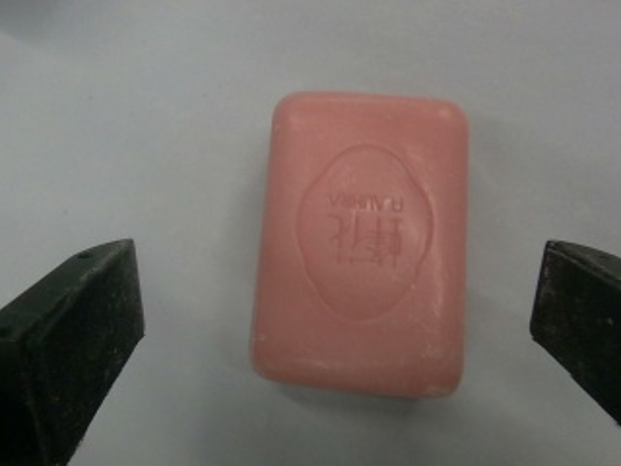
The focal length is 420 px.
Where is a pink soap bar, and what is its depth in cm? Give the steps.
Position in the image: (361, 303)
Edges: (354, 388), (376, 96)
Size in pixels = sqrt((376 - 354)^2 + (388 - 96)^2) = 293 px
Real size ≈ 7.3 cm
Depth = focal length * real size / size in pixels = 420 * 7.3 / 293 = 10.5 cm
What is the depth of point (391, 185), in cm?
10.4
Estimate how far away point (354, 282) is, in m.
0.101
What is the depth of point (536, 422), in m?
0.116
